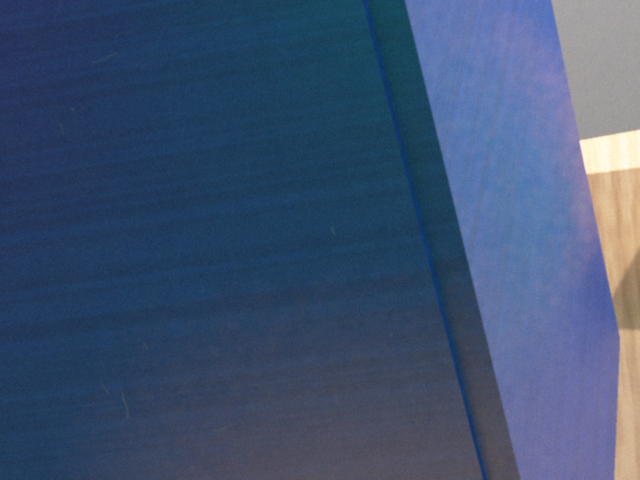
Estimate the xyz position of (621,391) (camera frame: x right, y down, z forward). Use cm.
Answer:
(9.7, 4.9, 61.8)

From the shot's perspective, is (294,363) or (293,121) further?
(294,363)

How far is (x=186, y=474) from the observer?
0.428m

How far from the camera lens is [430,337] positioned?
0.400 metres

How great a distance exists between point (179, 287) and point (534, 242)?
0.388 ft

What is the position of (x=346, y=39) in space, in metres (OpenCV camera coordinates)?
(0.005, -0.039, 0.369)

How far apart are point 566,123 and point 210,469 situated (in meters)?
0.206

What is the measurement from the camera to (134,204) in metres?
0.395

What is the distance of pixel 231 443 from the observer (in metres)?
0.422

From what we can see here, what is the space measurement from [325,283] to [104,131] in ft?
0.181

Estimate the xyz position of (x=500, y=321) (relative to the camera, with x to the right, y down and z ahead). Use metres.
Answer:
(0.040, 0.018, 0.421)

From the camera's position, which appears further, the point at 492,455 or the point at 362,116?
the point at 492,455

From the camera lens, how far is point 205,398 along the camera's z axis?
16.41 inches

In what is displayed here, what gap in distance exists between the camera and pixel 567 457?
0.491 meters

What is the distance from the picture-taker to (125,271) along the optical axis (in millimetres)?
404

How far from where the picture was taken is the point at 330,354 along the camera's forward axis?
0.406 meters

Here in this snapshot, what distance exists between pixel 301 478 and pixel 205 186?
74 mm

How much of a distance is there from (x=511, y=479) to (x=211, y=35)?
0.120 metres

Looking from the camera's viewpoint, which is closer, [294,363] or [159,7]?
[159,7]

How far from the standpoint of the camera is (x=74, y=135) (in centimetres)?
38.9
